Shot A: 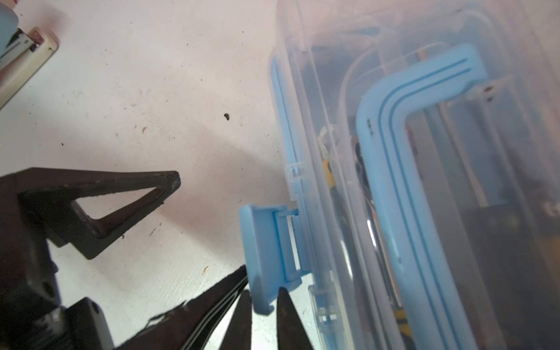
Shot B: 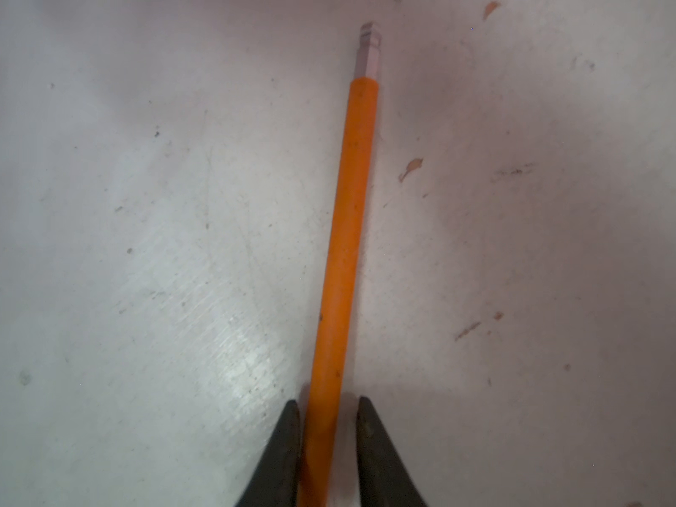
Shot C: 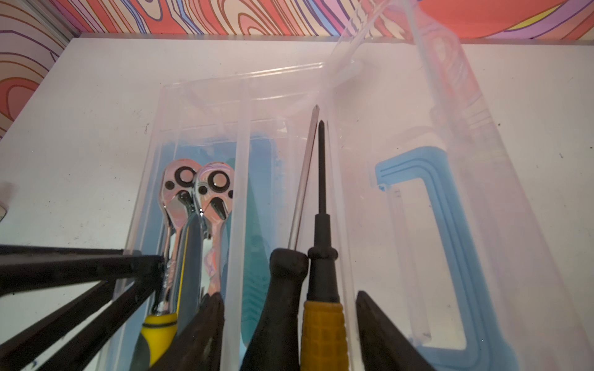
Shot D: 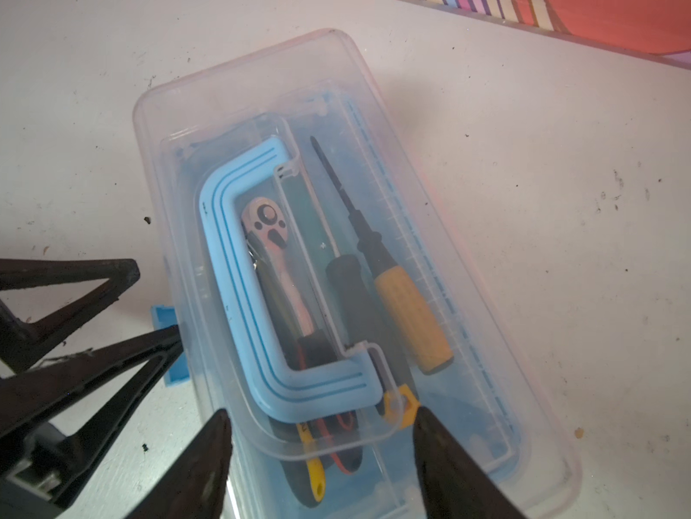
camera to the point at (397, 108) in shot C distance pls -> I'd say 310mm.
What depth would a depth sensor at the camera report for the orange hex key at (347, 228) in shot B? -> The camera is 95mm from the orange hex key at (347, 228) in shot B.
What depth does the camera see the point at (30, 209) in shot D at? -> I'd say 262mm.
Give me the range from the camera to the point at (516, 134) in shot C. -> Close to 273mm.
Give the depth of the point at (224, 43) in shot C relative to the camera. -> The point at (224, 43) in shot C sits about 415mm away.
